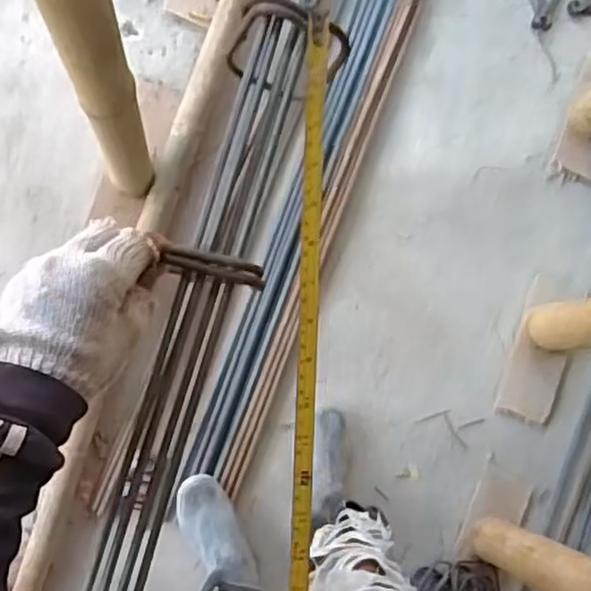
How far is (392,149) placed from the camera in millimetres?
1497

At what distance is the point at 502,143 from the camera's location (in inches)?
58.63

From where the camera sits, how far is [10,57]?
1.449 m

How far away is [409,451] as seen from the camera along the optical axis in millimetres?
1382

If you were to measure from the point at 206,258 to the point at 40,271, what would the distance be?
0.113 metres

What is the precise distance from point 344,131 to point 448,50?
0.848 feet

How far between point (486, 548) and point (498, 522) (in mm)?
53

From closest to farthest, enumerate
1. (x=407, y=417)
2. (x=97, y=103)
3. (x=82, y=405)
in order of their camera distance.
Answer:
(x=82, y=405) → (x=97, y=103) → (x=407, y=417)

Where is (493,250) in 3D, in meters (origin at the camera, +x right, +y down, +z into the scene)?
(0.383, -0.076, 1.464)

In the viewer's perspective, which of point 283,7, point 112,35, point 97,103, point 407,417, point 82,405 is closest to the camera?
point 82,405

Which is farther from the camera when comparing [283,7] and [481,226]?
[481,226]

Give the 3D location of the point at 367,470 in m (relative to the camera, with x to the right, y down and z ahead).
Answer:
(0.138, 0.341, 1.355)

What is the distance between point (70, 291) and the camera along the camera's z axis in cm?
41.7

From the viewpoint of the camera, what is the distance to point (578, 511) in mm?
1381

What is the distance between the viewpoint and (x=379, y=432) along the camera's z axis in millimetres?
1381

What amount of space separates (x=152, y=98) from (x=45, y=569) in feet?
3.040

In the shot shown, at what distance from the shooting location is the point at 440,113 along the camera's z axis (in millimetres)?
1498

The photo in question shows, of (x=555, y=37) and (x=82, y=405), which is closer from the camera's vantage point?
(x=82, y=405)

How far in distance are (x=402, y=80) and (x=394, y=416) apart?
0.655 meters

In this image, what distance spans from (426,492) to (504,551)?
0.656ft

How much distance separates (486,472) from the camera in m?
1.390

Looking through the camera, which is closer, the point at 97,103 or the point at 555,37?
the point at 97,103

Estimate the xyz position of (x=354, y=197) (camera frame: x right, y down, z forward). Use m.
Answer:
(0.108, -0.177, 1.423)
